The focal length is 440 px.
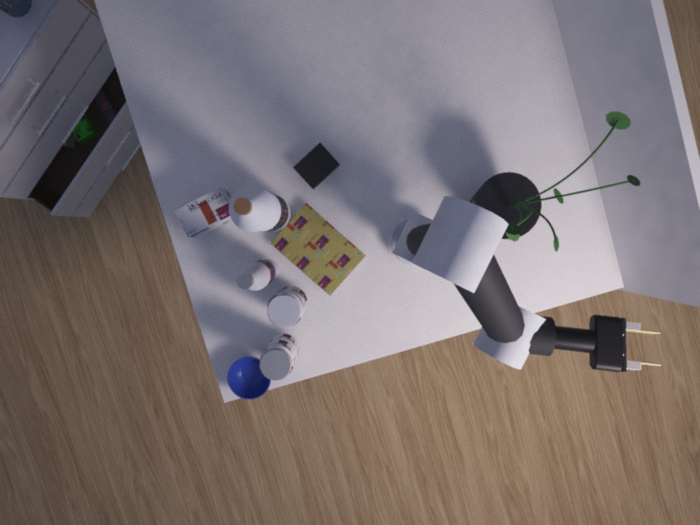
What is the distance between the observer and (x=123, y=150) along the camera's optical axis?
5.852 ft

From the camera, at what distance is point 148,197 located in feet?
6.15

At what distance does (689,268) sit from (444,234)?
61.9 centimetres

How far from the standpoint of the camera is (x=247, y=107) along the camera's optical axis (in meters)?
1.06

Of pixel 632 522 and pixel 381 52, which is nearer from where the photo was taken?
pixel 381 52

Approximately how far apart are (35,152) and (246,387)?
114.6 centimetres

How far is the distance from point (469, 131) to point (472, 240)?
609mm

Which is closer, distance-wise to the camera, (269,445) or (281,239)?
(281,239)

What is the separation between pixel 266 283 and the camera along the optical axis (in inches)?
37.25

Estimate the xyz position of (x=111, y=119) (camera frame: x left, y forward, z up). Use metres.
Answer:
(0.903, 1.684, 0.542)

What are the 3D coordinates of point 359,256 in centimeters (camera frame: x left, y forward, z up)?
(-2.2, 106.5, 1.4)

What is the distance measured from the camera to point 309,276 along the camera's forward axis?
1.07m

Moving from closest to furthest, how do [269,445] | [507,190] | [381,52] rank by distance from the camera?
[507,190] → [381,52] → [269,445]

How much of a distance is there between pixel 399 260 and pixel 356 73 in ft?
1.49

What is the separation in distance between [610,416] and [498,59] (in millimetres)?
1665

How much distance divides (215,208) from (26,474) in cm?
181.2

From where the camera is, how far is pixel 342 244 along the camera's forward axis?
1.06 metres

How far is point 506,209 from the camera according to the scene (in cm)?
94.9

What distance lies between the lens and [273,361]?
3.151 ft

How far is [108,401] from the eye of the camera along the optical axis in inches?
76.27

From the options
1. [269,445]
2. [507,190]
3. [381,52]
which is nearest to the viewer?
[507,190]

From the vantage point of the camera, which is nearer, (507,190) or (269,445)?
(507,190)

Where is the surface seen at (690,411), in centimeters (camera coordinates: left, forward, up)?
(-149.7, 195.2, -65.5)
